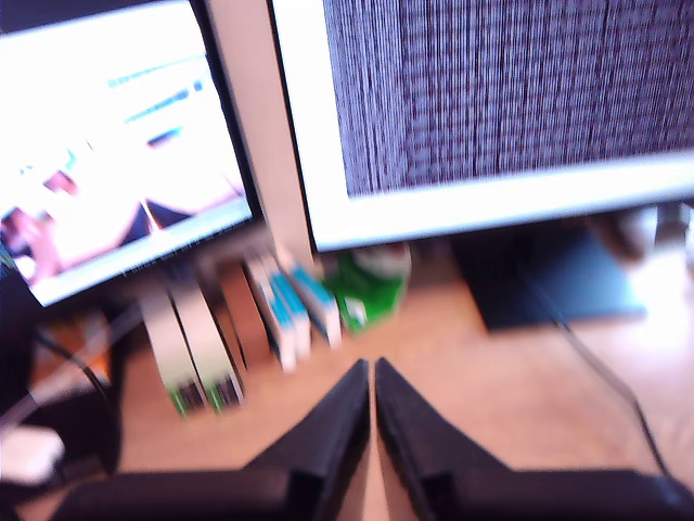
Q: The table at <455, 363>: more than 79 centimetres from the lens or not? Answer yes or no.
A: no
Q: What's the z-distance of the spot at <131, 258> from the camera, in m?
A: From where the picture was taken, the spot at <131, 258> is about 0.478 metres away.
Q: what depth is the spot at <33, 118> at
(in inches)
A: The spot at <33, 118> lies at roughly 15.1 inches from the camera.
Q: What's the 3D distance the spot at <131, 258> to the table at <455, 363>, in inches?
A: Straight-line distance, the spot at <131, 258> to the table at <455, 363>: 14.0 inches.
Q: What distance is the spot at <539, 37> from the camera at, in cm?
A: From the viewpoint of this photo, the spot at <539, 37> is 42.7 centimetres away.
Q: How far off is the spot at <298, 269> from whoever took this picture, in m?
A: From the lens, the spot at <298, 269> is about 0.636 metres away.
